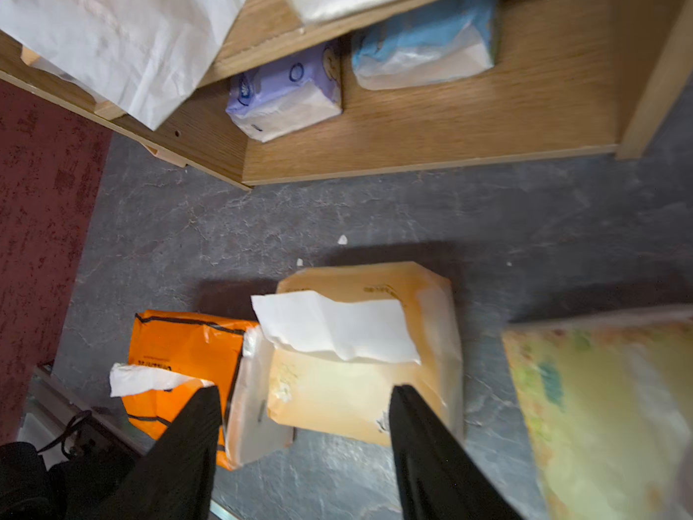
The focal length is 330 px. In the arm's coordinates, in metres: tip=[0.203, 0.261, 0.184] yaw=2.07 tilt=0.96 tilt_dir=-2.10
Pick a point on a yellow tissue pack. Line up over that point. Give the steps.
Yellow tissue pack: at (650, 391)
Spot straight below the gripper: (430, 371)
Error right in the picture: about 0.089 m
Error up in the picture: about -0.001 m
Picture right, in the arm's axes = (cos(yaw), sin(yaw)) = (cos(2.07), sin(2.07)) = (-0.479, 0.878)
Picture up, in the arm's axes = (-sin(yaw), cos(yaw)) = (-0.878, -0.479)
Move = error right * picture right + error up * picture up = 0.089 * (-0.479, 0.878) + (-0.001) * (-0.878, -0.479) = (-0.042, 0.079) m
Goal = tip + move = (0.203, 0.261) + (-0.042, 0.079) = (0.161, 0.340) m
Length of the move = sqrt((-0.042)^2 + 0.079^2) = 0.089 m
Lined up already (within 0.02 m)? 0.089 >= 0.02, so no
